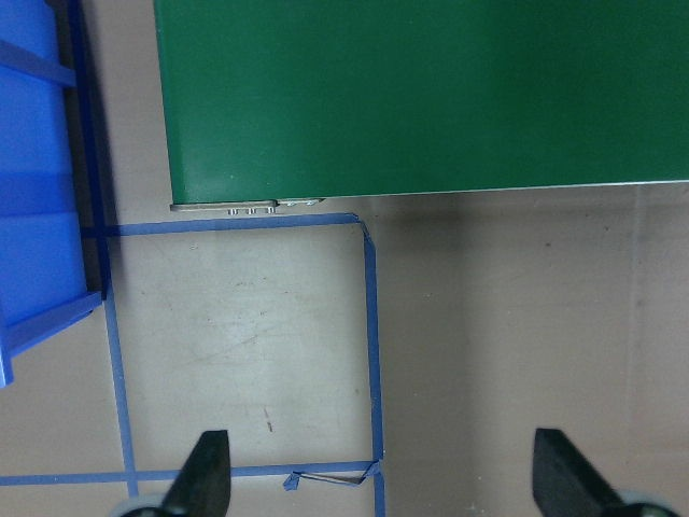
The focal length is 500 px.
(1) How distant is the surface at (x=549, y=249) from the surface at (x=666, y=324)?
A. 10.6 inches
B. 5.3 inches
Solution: B.
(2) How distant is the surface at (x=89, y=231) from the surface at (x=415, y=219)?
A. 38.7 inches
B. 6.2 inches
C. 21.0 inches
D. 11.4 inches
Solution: D.
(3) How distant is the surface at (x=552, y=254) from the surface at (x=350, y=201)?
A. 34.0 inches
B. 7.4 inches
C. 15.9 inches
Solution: B.
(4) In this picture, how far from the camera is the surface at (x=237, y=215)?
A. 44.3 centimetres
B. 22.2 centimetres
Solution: A.
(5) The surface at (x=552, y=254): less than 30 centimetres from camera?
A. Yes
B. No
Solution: B.
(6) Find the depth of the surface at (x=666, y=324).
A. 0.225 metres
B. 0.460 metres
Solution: B.
